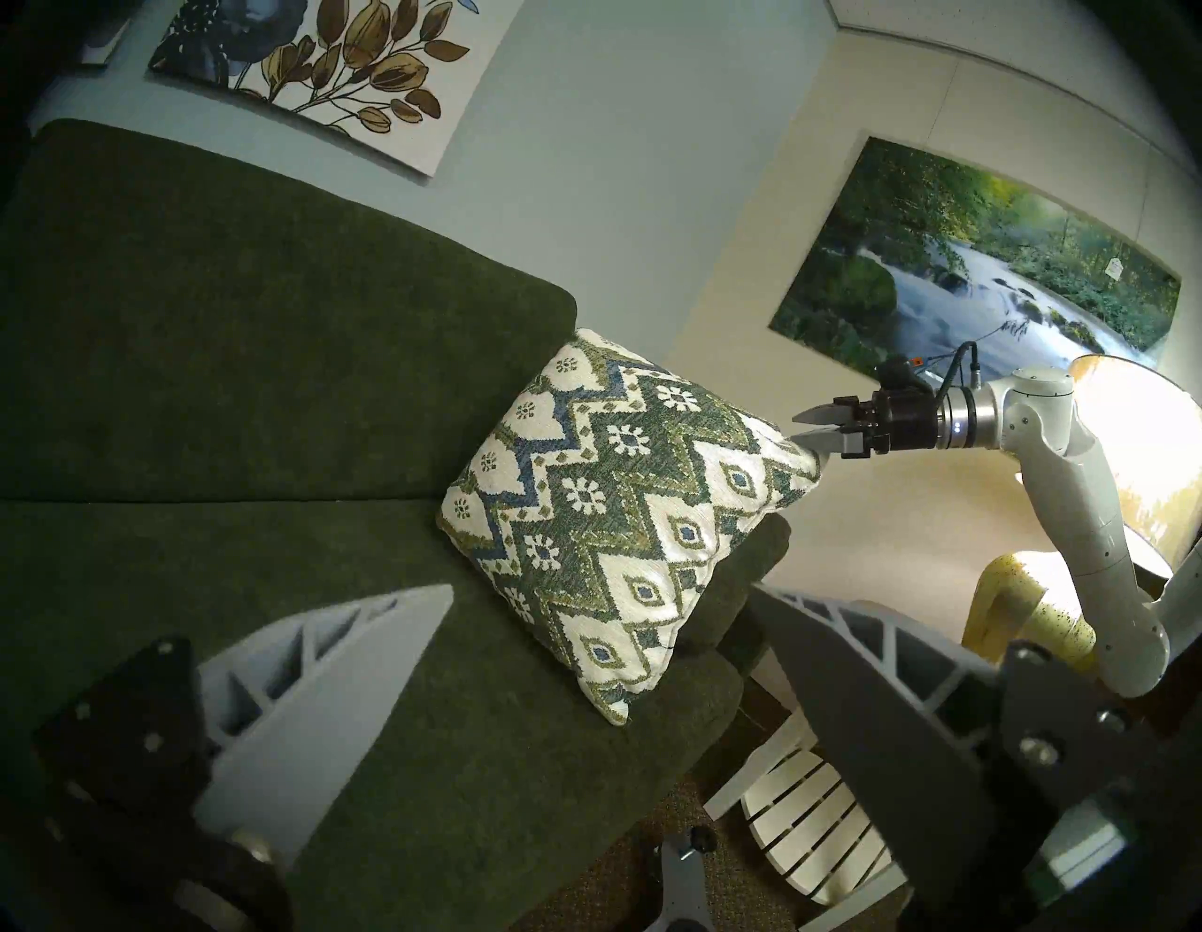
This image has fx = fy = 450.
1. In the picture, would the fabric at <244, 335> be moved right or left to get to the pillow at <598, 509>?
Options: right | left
right
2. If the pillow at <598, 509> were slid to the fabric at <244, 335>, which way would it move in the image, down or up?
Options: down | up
up
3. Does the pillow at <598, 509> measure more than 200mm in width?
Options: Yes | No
Yes
